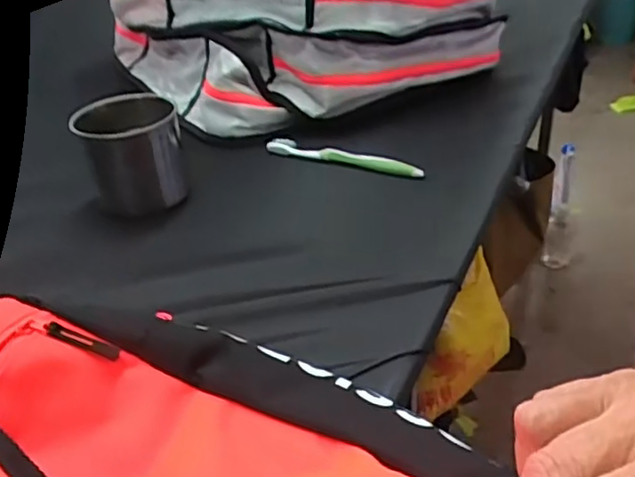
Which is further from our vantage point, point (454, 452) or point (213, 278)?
point (213, 278)

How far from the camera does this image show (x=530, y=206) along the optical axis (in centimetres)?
112.1

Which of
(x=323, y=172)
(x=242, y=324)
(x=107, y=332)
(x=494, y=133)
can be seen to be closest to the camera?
(x=107, y=332)

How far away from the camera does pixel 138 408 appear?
0.38 m

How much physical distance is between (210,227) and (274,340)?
230mm

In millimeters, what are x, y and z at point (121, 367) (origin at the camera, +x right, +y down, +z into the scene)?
(-124, 81, 395)

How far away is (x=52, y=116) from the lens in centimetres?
92.4

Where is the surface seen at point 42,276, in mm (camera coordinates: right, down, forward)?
(-262, 36, 596)

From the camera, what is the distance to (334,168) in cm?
69.7

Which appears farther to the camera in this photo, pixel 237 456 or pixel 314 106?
pixel 314 106

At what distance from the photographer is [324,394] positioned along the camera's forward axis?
1.280 ft

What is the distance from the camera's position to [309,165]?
0.71 metres

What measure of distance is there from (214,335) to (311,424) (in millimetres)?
91

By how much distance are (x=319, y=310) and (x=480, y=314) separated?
350 millimetres

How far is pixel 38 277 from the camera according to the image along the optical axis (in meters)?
0.60

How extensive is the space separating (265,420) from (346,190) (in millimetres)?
373

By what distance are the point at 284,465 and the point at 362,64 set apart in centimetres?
50.5

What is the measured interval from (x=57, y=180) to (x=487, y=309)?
54.5cm

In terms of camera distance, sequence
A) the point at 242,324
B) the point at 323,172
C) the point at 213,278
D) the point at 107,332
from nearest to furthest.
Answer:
the point at 107,332 → the point at 242,324 → the point at 213,278 → the point at 323,172

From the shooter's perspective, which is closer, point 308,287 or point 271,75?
point 308,287

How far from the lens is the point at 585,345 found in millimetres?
1512

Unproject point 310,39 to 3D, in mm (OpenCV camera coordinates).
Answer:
(-7, -221, 697)

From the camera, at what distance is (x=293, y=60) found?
73.8 centimetres
